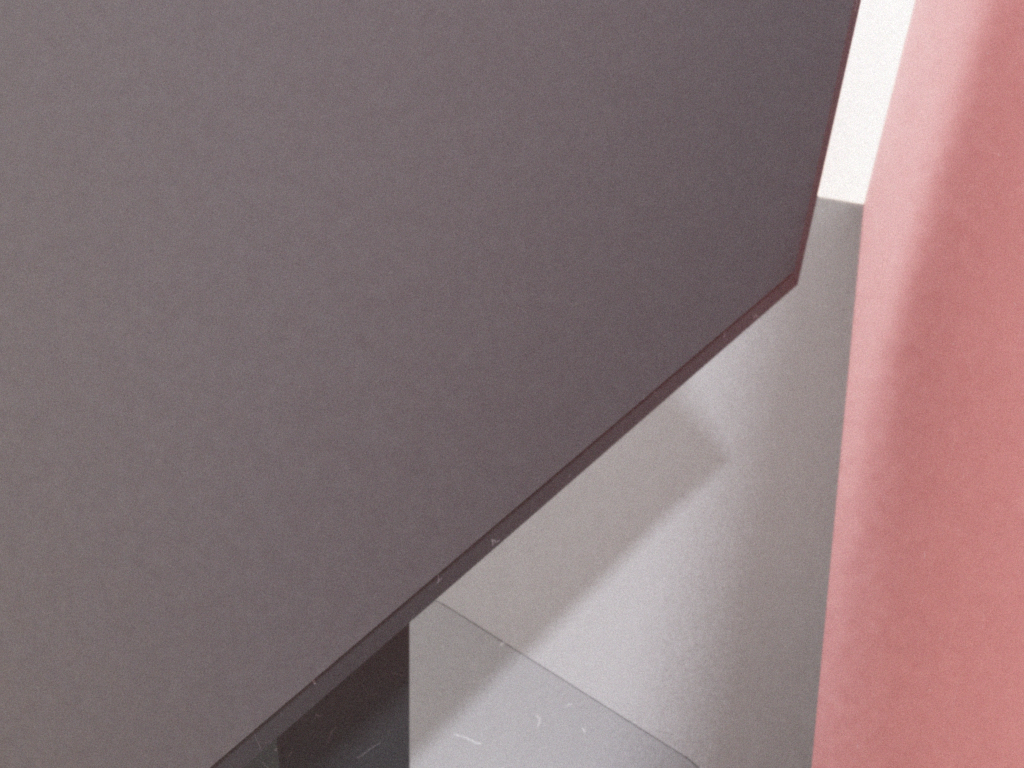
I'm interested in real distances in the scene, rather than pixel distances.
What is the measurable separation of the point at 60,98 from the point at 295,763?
223 millimetres

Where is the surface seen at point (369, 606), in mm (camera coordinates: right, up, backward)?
(-38, -60, -322)

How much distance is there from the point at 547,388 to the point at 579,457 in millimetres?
48

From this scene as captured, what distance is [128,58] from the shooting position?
19.0 centimetres

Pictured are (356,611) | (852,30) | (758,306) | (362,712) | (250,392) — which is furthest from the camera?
(758,306)

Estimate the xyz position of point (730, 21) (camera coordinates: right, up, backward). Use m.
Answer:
(0.064, 0.107, -0.355)

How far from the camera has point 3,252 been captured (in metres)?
0.19

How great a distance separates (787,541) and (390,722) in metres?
0.24

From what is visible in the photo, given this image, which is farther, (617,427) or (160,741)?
(617,427)

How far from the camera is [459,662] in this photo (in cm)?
47.7

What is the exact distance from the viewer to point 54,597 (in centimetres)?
22.5

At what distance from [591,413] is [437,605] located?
0.494ft

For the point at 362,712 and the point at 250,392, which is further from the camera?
the point at 362,712

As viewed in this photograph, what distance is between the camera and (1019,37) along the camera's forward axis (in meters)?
0.33

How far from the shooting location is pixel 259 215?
8.97 inches

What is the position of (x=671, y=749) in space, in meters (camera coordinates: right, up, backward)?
(0.060, -0.136, -0.449)

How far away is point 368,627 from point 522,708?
15.2cm

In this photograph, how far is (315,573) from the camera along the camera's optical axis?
11.58 inches

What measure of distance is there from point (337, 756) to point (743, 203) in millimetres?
228

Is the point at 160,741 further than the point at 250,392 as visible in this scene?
Yes

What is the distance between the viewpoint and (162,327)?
21.9 centimetres

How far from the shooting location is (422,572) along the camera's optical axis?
0.34 m

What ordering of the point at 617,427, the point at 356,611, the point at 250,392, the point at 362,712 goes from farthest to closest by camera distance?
the point at 617,427, the point at 362,712, the point at 356,611, the point at 250,392
